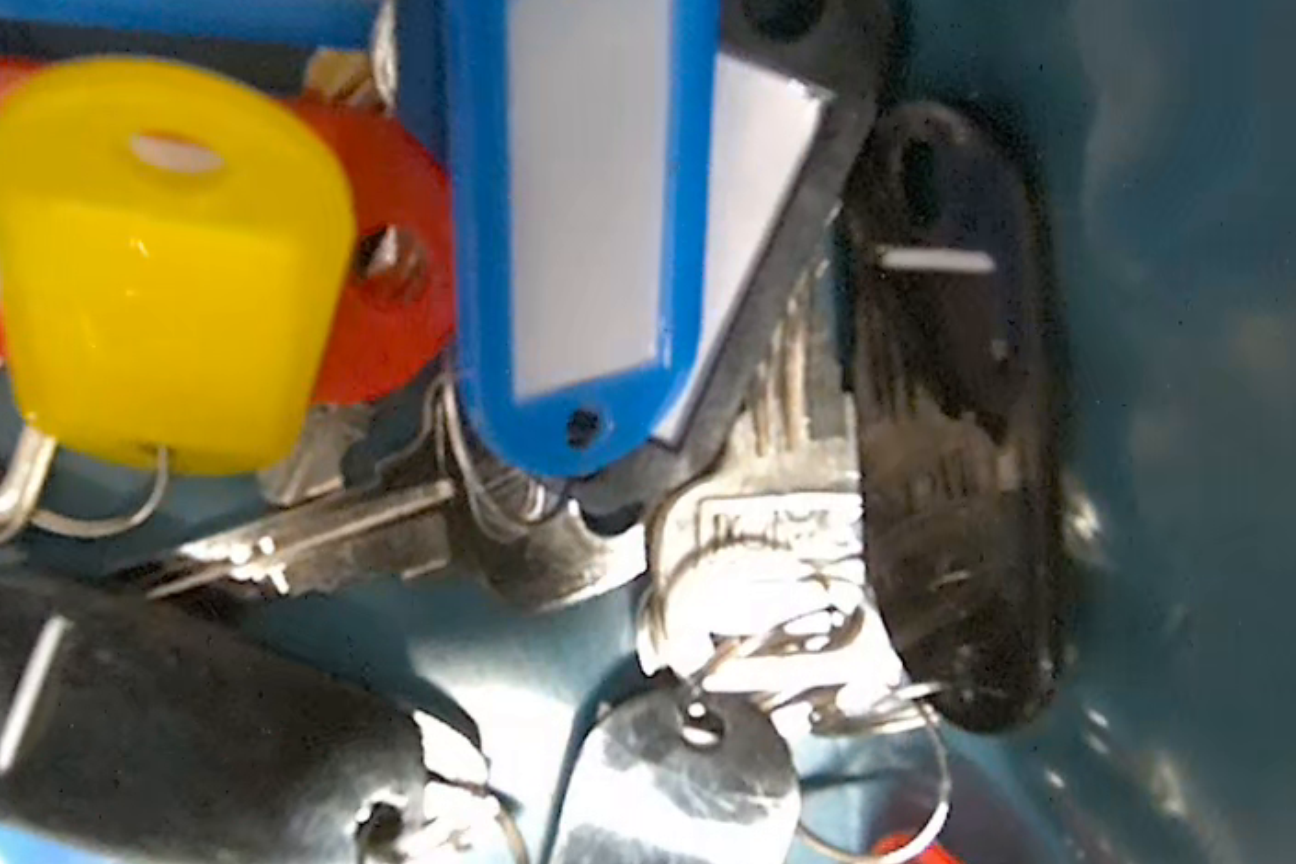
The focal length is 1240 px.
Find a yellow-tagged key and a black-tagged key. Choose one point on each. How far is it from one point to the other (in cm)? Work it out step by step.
Yellow-tagged key: at (166, 193), depth ≈ 7.7 cm
Black-tagged key: at (949, 278), depth ≈ 9.4 cm
Difference across the image ≈ 5.4 cm
Depth difference = 9.4 − 7.7 = 1.7 cm
Straight-line distance = √(difference across the image² + depth difference²) = √(5.4² + 1.7²) = 5.7 cm
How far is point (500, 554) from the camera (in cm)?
11.0
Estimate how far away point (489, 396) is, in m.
0.097
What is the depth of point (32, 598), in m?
0.103
